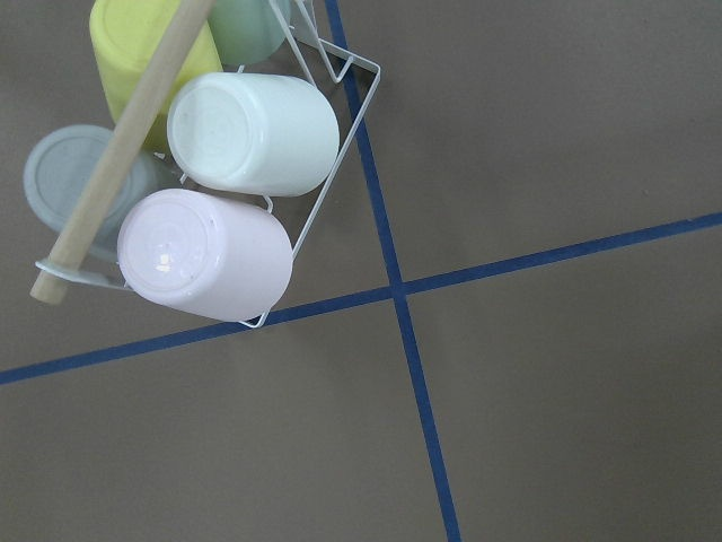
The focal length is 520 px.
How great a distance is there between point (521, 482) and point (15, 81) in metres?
0.518

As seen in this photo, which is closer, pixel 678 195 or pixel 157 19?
pixel 157 19

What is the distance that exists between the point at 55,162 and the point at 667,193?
0.419 m

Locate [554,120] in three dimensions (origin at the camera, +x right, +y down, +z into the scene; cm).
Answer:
(15.4, -12.3, 41.8)

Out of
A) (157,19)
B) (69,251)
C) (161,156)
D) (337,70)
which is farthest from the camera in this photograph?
(337,70)

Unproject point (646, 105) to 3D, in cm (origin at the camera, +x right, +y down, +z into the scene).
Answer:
(22.8, -13.4, 41.7)

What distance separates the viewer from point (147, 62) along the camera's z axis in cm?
26.0

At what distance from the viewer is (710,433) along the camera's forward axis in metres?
0.395

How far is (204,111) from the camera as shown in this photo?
26.2 cm

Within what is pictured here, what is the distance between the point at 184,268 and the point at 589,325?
30.6cm

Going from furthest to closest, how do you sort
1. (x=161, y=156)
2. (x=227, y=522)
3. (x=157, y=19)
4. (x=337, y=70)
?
(x=337, y=70)
(x=227, y=522)
(x=161, y=156)
(x=157, y=19)

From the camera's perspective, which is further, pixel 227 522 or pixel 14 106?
pixel 14 106

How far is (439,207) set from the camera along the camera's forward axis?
1.362 ft

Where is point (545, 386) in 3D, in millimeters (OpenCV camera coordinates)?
(141, 86, 402)

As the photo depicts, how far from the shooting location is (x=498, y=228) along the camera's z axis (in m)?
0.413

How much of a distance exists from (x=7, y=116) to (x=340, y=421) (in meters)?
0.368

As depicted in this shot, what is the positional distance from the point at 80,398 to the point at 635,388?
0.429 metres

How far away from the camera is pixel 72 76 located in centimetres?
43.1

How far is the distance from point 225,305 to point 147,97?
0.358 feet

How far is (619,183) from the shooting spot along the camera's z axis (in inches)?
16.26

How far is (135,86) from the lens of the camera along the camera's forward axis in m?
0.265

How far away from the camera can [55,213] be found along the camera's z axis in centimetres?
25.3
